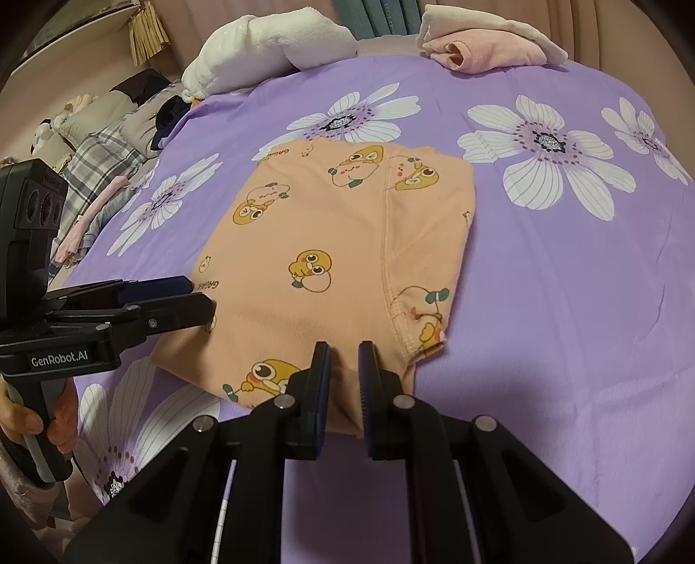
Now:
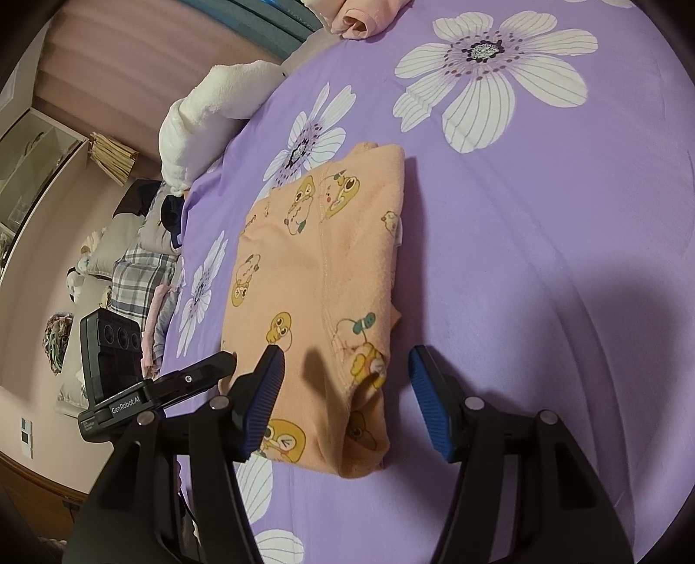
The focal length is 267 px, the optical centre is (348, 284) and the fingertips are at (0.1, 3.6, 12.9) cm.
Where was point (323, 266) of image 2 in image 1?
[385, 228]
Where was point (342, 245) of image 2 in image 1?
[417, 219]
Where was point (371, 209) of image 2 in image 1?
[450, 203]
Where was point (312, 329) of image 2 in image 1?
[362, 283]
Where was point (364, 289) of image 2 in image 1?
[442, 266]
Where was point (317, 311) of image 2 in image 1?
[373, 267]
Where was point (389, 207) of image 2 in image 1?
[468, 209]
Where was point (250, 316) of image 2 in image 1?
[263, 239]
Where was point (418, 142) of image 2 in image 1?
[479, 176]
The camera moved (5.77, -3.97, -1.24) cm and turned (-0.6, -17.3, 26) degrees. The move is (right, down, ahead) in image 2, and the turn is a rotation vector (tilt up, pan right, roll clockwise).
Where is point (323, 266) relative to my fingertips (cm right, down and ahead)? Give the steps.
Match in image 1: (385, 228)
Lens distortion: small
Without the rotation = (385, 228) rotated by (0.6, 17.3, -26) degrees = (438, 190)
Disparity in x = 438 - 323 = 115 px
Pixels from centre = 438 - 348 = 90 px
Depth = (focal length × move right - pixels from centre × move ahead) / disparity = (267 × 5.77 - 90 × (-1.24)) / 115 = (1540.59 - (-111.6)) / 115 = 1652.19 / 115 = 14.4 cm
Right of the camera = (x - centre x) × depth / focal length = (323 - 348) × 14.4 / 267 = -1.3 cm
Down from the camera = (y - centre y) × depth / focal length = (266 - 284) × 14.4 / 267 = -1.0 cm
From the fingertips = (right, down, depth) - fingertips = (-1.3, -1.0, 14.4) - (0.1, 3.6, 12.9) = (-1.4, -4.6, 1.5) cm
Would closing now pinch that exact spot? no
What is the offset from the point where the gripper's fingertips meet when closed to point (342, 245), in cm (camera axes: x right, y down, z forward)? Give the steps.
Match in image 1: (417, 219)
Lens distortion: small
Without the rotation = (417, 219) rotated by (0.6, 17.3, -26) degrees = (468, 163)
Disparity in x = 468 - 342 = 126 px
Pixels from centre = 468 - 348 = 120 px
Depth = (focal length × move right - pixels from centre × move ahead) / disparity = (267 × 5.77 - 120 × (-1.24)) / 126 = (1540.59 - (-148.8)) / 126 = 1689.39 / 126 = 13.4 cm
Right of the camera = (x - centre x) × depth / focal length = (342 - 348) × 13.4 / 267 = -0.3 cm
Down from the camera = (y - centre y) × depth / focal length = (245 - 284) × 13.4 / 267 = -2.0 cm
From the fingertips = (right, down, depth) - fingertips = (-0.3, -2.0, 13.4) - (0.1, 3.6, 12.9) = (-0.4, -5.6, 0.5) cm
Would closing now pinch that exact spot? no
